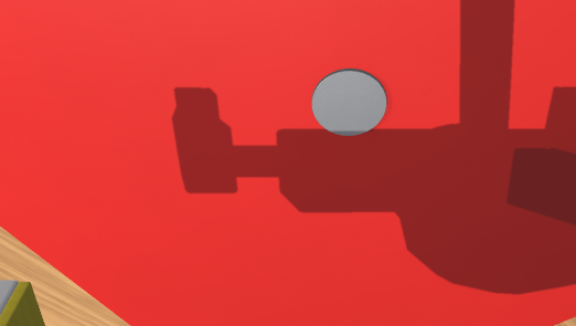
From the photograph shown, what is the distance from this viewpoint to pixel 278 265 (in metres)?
0.272

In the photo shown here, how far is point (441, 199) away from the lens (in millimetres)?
248

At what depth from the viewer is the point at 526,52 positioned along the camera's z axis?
0.210m

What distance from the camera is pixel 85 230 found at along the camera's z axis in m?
0.265

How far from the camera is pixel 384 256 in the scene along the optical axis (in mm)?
267

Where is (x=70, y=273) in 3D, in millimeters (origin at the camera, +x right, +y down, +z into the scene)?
(-91, 46, 280)

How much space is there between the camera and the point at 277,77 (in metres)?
0.221

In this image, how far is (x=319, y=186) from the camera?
247 millimetres

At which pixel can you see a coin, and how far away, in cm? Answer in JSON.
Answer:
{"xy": [349, 102], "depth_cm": 22.2}

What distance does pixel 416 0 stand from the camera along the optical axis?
0.202 m

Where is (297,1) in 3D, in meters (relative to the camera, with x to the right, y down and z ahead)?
(0.003, -0.051, 0.205)
